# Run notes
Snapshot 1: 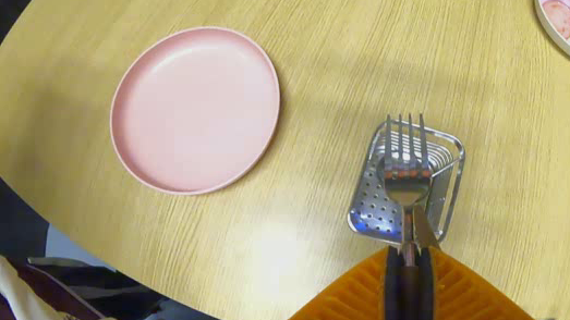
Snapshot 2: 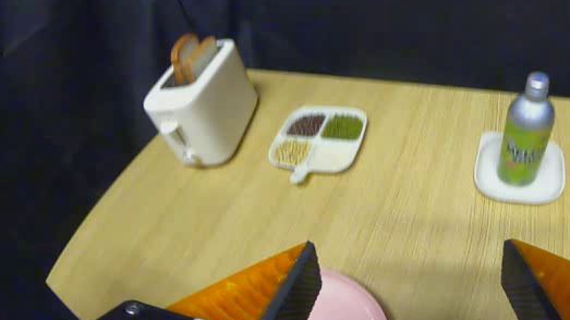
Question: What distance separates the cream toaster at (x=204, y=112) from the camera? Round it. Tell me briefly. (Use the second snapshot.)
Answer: Looks like 57 centimetres.

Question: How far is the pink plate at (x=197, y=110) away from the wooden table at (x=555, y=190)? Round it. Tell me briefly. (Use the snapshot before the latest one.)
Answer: Just about 40 centimetres.

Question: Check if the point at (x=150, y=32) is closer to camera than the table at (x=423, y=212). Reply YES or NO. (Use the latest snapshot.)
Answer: NO

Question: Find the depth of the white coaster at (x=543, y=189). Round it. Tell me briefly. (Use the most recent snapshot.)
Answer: Maybe 40 centimetres.

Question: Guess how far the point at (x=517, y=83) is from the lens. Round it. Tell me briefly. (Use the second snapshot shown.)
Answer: I'd say 60 centimetres.

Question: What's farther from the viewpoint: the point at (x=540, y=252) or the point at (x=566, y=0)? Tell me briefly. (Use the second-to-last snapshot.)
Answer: Farther: the point at (x=566, y=0)

